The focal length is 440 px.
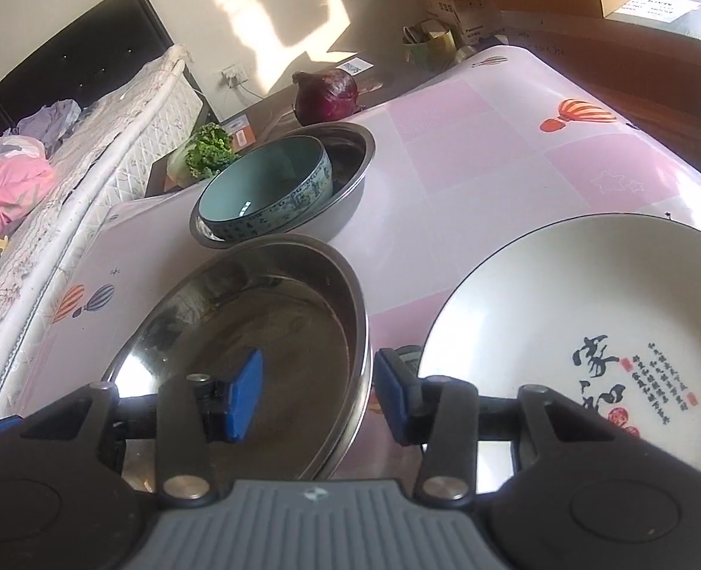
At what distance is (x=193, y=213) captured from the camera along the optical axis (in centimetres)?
35.3

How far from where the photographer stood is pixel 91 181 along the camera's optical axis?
0.743m

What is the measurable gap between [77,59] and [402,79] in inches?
62.68

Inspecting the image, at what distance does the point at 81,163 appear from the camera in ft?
2.457

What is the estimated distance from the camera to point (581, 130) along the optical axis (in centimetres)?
31.9

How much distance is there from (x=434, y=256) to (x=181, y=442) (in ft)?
0.793

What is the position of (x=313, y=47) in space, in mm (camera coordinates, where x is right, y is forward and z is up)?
(-140, 1646, 987)

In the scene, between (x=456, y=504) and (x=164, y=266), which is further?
(x=164, y=266)

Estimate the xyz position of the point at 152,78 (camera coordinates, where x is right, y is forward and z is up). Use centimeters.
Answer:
(-63.6, 121.6, 66.9)

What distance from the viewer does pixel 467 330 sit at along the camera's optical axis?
19.9 cm

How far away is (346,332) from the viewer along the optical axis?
0.220 metres

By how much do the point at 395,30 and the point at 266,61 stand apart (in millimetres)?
564

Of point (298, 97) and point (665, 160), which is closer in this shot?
point (665, 160)

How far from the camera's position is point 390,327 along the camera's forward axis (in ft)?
0.865

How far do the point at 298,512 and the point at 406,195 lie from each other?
0.316 meters

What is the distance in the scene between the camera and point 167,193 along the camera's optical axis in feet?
2.257

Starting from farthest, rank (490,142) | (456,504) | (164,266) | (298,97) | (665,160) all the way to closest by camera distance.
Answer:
(298,97), (164,266), (490,142), (665,160), (456,504)

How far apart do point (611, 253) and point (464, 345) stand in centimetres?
9.5

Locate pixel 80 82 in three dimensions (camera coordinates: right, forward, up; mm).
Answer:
(-1158, 1495, 864)

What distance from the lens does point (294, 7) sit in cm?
152.0

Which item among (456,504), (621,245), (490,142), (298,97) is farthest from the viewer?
(298,97)

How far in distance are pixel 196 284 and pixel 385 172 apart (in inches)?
7.57

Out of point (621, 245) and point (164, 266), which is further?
point (164, 266)
